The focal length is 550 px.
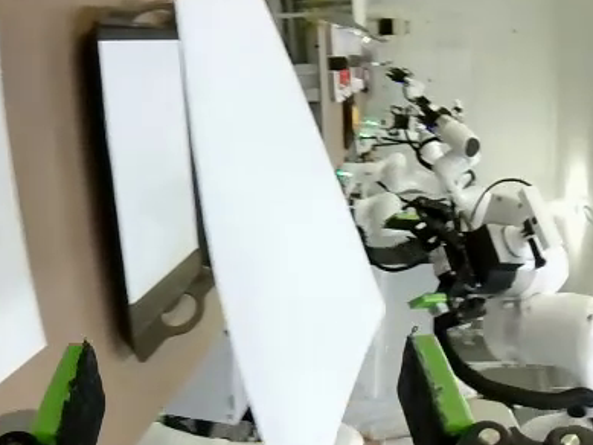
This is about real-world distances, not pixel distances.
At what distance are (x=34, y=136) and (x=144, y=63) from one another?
0.210 m

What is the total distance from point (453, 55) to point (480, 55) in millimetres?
273

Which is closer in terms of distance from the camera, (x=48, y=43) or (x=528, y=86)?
(x=48, y=43)

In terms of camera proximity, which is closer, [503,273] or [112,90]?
[112,90]

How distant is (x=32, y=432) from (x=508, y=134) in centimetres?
557.3

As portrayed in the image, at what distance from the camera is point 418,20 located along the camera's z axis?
16.237 ft

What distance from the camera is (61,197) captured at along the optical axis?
0.481 meters

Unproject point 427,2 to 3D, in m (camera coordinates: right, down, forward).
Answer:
(1.289, -2.062, 4.864)

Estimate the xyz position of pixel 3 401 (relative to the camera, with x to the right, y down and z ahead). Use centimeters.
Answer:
(-24.2, 15.7, 40.3)

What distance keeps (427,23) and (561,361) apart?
191.21 inches

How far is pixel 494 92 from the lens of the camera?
5.043m

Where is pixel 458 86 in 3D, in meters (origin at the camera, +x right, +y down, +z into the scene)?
(1.596, -1.298, 5.111)

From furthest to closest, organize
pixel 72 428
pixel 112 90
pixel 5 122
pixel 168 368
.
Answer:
pixel 168 368, pixel 112 90, pixel 5 122, pixel 72 428

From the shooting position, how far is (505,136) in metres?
5.169

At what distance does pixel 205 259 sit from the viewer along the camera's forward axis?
0.818 metres

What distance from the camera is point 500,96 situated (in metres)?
5.045

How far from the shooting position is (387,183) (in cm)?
298.6

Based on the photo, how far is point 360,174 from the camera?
116.97 inches

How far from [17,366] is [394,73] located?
4217 millimetres

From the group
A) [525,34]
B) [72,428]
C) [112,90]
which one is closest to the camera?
[72,428]

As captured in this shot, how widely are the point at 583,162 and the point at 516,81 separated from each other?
1.108 m

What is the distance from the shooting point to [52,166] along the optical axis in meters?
0.466

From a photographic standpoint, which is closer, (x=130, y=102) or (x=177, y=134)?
(x=130, y=102)
